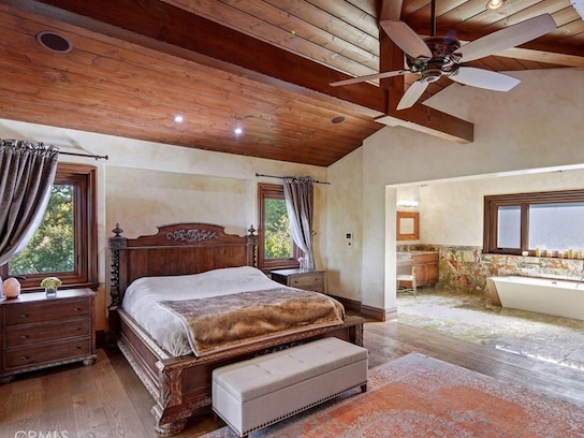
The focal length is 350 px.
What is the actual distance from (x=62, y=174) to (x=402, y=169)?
4547 mm

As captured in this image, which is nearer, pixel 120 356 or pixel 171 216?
pixel 120 356

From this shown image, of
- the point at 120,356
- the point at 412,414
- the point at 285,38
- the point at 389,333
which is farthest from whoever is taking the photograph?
the point at 389,333

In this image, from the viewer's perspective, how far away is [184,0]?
2761 mm

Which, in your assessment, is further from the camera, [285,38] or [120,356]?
[120,356]

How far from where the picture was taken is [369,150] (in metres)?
5.72

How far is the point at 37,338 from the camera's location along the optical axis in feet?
11.9

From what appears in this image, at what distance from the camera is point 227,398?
2.55 meters

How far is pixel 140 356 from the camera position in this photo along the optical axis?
11.3 feet

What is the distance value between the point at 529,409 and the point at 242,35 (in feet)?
12.2

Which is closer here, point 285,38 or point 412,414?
point 412,414

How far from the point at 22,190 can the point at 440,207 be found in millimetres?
7755

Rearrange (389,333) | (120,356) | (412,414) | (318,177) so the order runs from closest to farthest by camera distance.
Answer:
(412,414) < (120,356) < (389,333) < (318,177)

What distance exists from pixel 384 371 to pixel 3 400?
11.5 ft

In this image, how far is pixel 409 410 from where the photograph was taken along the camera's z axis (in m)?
2.82

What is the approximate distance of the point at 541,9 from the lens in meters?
2.66

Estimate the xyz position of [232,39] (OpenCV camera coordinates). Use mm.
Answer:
(-398, -1213, 2350)

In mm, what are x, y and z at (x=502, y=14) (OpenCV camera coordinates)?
(1784, -1728, 2831)

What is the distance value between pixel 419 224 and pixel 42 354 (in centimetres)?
771

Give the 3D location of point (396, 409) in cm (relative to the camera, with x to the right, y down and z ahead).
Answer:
(88, 159, 285)

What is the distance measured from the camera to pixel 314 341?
3.39 metres

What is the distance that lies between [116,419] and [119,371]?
37.2 inches

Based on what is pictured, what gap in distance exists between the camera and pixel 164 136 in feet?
15.5
